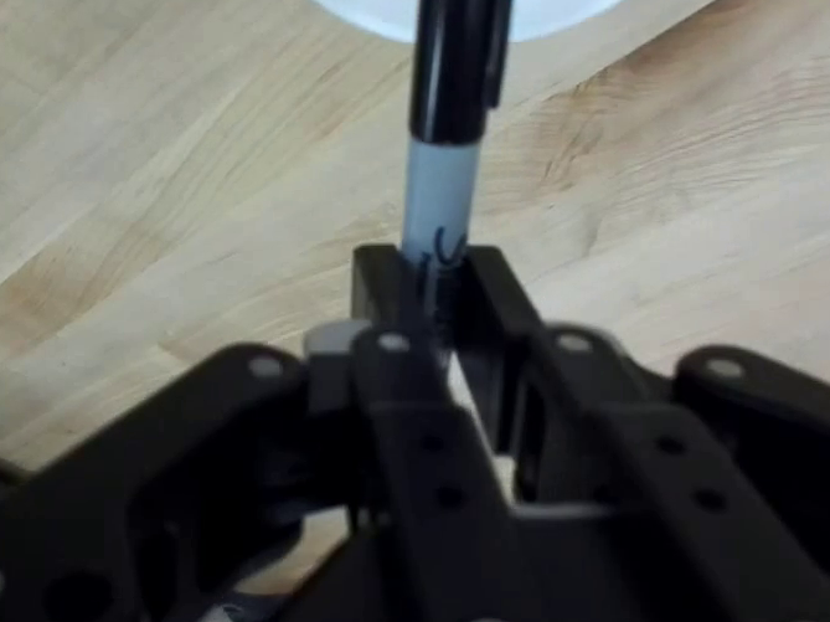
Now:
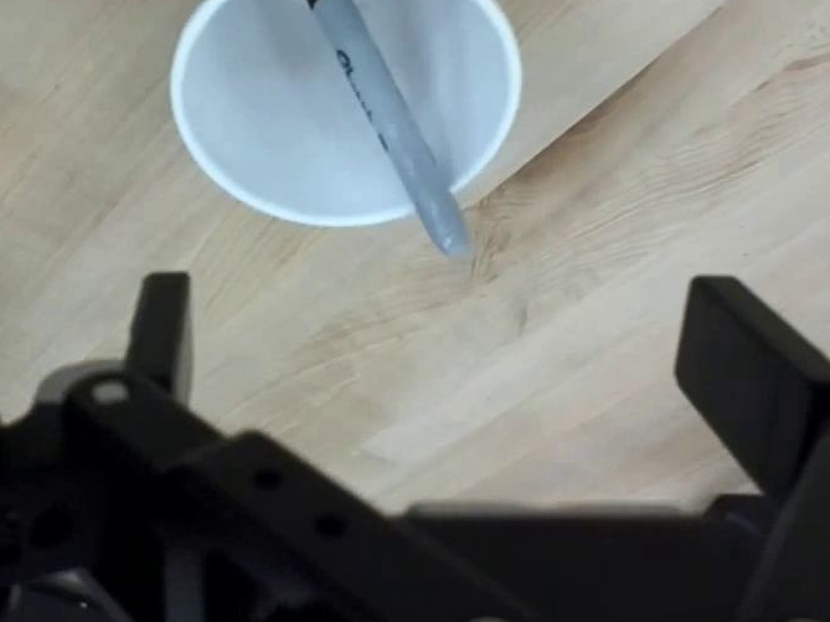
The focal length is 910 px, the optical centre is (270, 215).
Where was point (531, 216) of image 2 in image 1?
[633, 114]
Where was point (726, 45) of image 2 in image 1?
out of view
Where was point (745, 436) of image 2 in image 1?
on the gripper
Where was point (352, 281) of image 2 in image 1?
[401, 169]
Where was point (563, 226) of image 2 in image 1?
[668, 132]
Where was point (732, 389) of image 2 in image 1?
on the gripper
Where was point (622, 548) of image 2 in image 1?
on the gripper
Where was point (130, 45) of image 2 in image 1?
out of view
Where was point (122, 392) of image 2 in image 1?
on the gripper
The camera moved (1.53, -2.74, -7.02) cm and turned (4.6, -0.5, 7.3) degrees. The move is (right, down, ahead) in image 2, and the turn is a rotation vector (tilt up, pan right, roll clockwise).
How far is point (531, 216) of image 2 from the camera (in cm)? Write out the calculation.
In image 1: (633, 114)
Lens distortion: small
Corrected for the turn = (633, 114) rotated by (-4.6, 0.5, -7.3) degrees = (628, 142)
Disparity in x = 628 - 531 = 97 px
Pixels from centre = 628 - 270 = 358 px
Depth = (focal length * move right - pixels from centre * move ahead) / disparity = (910 * 1.53 - 358 * (-7.02)) / 97 = (1392.3 - (-2513.16)) / 97 = 3905.46 / 97 = 40.3 cm
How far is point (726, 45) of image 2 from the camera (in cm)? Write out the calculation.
In image 1: out of view, so can't triangulate
Estimated depth ≈ 34.3 cm
